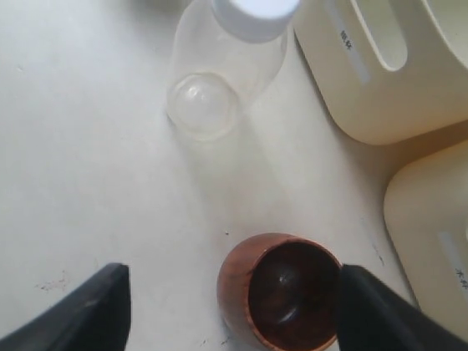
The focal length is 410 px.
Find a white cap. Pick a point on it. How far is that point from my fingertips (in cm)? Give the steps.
Where the fingertips would meet: at (236, 292), depth ≈ 12.0 cm
White cap: at (257, 21), depth ≈ 17.8 cm
Forward = object depth − fingertip depth = 17.8 − 12.0 = 5.8 cm
Right of the fingertips ≈ 0.9 cm
Down from the fingertips ≈ -10.2 cm
Total distance = √(forward² + right² + down²) = √(5.8² + 0.9² + (-10.2)²) = 11.8 cm
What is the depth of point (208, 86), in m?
0.237
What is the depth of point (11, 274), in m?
0.271
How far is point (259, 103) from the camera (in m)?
0.336
